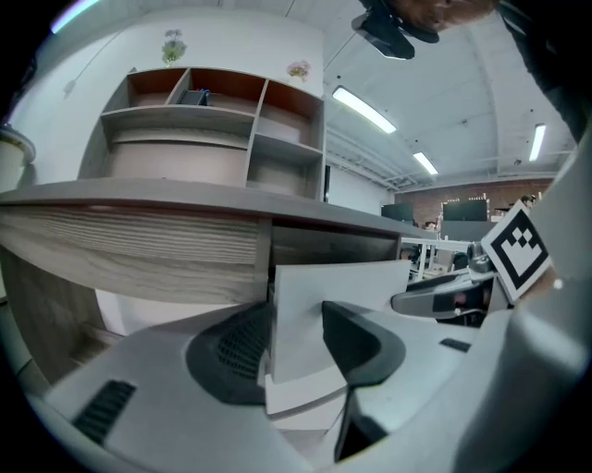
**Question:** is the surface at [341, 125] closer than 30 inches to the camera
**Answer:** no

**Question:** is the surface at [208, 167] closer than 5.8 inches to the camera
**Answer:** no

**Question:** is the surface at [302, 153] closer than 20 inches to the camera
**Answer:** yes

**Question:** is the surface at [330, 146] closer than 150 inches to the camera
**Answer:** yes

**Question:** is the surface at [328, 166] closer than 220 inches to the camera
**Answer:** yes

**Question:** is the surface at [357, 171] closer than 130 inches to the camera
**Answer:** yes

